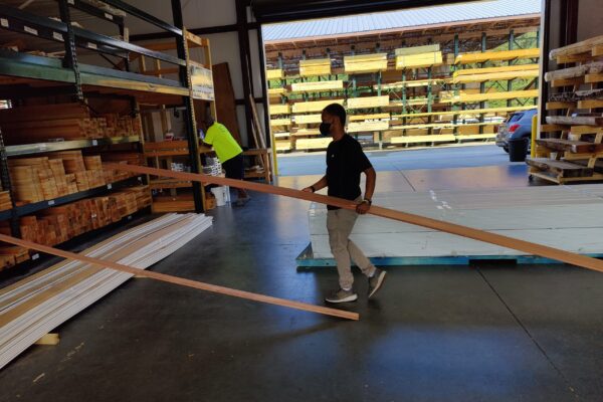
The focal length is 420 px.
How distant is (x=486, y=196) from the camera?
5.72 meters

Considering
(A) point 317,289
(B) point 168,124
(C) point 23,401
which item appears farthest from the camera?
(B) point 168,124

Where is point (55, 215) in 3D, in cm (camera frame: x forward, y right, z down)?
(628, -367, 22)

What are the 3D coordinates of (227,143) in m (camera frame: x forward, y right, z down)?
(9.31, -1.63, -1.28)

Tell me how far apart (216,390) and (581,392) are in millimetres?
2410

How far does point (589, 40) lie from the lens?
8.36 meters

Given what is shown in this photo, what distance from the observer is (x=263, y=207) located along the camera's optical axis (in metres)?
9.22

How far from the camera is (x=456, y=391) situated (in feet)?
9.13

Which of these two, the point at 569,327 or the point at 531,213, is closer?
the point at 569,327

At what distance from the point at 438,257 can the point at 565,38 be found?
9563mm

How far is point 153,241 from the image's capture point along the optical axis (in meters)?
6.06

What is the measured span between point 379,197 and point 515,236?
1.91 meters

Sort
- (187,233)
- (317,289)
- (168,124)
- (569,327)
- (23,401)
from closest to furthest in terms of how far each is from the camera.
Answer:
1. (23,401)
2. (569,327)
3. (317,289)
4. (187,233)
5. (168,124)

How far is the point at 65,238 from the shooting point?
21.1ft

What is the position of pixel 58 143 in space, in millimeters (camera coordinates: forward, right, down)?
(6141, -3542, -843)

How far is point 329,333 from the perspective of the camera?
3650 mm

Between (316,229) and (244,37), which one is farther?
(244,37)

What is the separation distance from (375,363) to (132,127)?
23.9ft

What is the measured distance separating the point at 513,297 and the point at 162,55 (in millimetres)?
6404

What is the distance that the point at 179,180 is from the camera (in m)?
9.18

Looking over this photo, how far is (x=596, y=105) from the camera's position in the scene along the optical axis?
8320mm

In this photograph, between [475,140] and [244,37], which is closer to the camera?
[244,37]

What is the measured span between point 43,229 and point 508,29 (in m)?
21.0
